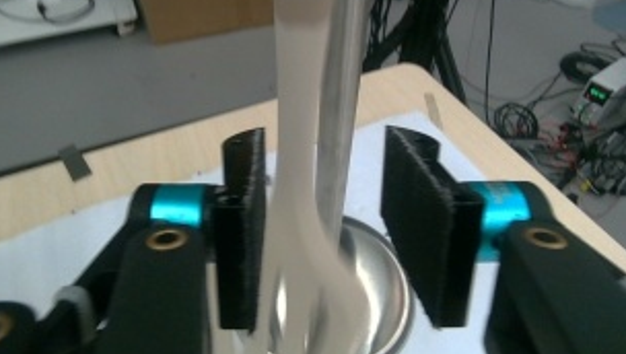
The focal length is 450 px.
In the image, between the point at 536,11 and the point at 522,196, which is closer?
the point at 522,196

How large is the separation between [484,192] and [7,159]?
5.024ft

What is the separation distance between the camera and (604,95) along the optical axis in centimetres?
140.4

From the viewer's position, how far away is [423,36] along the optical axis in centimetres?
130.0

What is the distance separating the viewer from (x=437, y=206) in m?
0.08

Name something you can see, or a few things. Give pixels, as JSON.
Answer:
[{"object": "blurred spatula", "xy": [303, 58]}, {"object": "pole", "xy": [349, 58]}]

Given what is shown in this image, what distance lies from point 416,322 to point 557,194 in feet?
0.73

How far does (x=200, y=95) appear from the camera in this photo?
1.52m

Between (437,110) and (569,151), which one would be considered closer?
(437,110)

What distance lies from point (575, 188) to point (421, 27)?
0.64m

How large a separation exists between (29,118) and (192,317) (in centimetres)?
164.4

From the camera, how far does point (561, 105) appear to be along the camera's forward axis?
1.59 m

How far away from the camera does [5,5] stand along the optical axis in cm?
170.4

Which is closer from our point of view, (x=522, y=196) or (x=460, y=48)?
(x=522, y=196)

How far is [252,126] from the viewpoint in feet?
1.68

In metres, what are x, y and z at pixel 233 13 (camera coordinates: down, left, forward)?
(-0.662, 0.321, 1.751)

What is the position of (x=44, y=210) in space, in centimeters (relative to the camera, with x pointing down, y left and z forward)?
(3.4, 26.5, 42.4)

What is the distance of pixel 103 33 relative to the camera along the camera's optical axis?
175.0 cm
